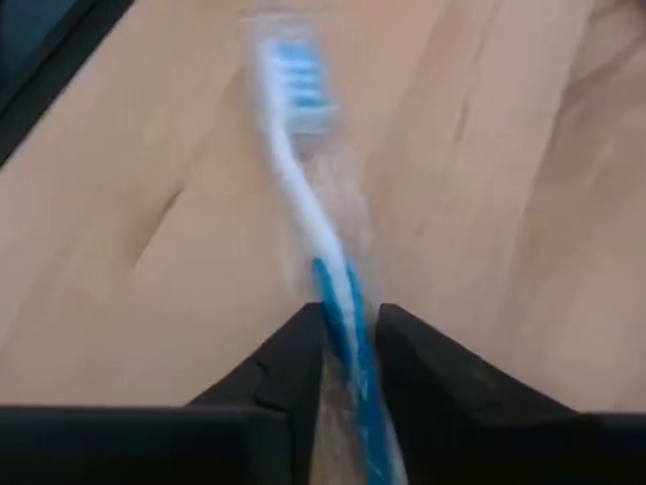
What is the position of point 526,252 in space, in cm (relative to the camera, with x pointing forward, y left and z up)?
(11.1, -5.2, -0.3)

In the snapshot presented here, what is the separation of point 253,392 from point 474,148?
92 millimetres

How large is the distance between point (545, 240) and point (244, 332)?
79 millimetres

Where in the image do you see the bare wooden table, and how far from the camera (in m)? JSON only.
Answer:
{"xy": [133, 243], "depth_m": 0.112}

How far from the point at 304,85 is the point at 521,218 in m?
0.069

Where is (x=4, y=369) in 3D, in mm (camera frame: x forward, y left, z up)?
(102, 76, -30)

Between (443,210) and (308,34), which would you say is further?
(308,34)

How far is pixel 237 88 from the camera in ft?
0.410

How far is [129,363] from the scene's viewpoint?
0.334 ft

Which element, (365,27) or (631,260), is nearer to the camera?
(631,260)

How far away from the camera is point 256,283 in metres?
0.107

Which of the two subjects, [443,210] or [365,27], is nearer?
[443,210]

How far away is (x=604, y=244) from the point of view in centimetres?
11.2

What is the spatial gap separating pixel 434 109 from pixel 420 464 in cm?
9.3

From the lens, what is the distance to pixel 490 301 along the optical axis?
0.107m

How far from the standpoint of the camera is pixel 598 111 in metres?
0.125

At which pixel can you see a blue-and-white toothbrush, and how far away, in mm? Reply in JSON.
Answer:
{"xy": [294, 160], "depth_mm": 112}

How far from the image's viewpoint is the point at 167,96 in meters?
0.130

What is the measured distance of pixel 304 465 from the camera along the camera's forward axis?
0.249 ft
